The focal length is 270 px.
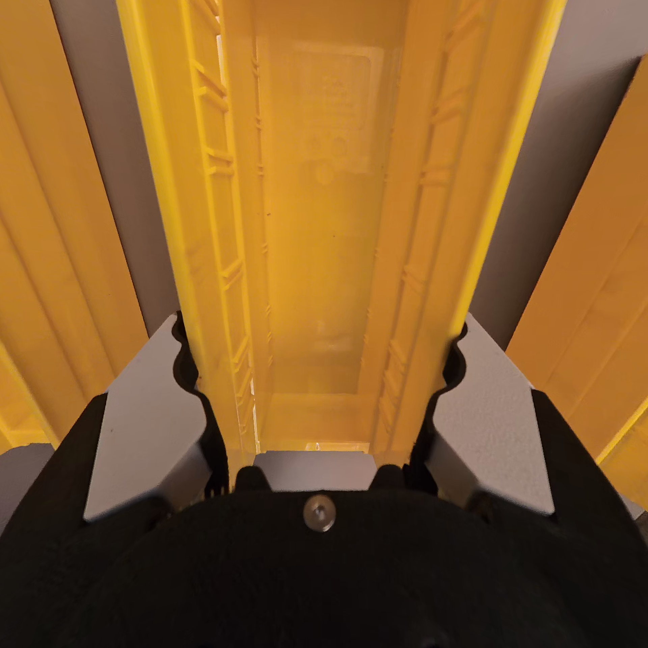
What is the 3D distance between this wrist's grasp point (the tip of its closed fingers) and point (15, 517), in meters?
0.13

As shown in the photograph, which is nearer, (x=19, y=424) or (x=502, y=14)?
(x=502, y=14)

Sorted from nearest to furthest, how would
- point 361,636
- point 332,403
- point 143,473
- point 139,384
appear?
point 361,636, point 143,473, point 139,384, point 332,403

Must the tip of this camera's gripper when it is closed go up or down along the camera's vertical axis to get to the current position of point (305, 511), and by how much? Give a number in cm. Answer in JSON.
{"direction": "down", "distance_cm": 4.8}

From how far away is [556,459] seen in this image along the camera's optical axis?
0.06m

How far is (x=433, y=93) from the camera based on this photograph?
11.4 cm

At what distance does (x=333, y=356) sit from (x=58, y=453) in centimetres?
17.7

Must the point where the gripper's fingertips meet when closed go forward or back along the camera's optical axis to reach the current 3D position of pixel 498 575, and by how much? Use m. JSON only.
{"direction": "back", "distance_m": 0.110}

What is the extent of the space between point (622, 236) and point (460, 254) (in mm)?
122

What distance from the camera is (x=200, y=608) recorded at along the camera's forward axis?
0.04 meters

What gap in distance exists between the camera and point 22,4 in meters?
0.12

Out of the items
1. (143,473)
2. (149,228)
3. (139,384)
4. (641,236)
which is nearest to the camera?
(143,473)

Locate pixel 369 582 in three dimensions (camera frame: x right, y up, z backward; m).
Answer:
(0.007, -0.040, -0.042)

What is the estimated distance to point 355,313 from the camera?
210 mm

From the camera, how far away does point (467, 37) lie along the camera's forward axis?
0.09 meters

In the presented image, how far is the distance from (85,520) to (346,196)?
180mm

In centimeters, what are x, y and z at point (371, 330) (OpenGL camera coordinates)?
(3.5, -0.5, -20.3)

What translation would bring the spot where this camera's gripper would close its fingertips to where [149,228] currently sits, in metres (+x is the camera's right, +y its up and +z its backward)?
(-0.115, 0.051, -0.028)

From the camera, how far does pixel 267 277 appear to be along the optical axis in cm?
19.1

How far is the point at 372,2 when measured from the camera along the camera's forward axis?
0.437 feet

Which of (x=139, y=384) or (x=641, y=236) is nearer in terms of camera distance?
(x=139, y=384)

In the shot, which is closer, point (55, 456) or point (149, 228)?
point (55, 456)

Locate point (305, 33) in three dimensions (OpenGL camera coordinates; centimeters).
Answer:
(-0.9, 14.7, -13.8)

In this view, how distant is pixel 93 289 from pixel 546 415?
0.21 metres

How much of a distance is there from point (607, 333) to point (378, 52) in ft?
0.64

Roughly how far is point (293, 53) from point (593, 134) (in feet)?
0.60

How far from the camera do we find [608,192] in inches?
6.19
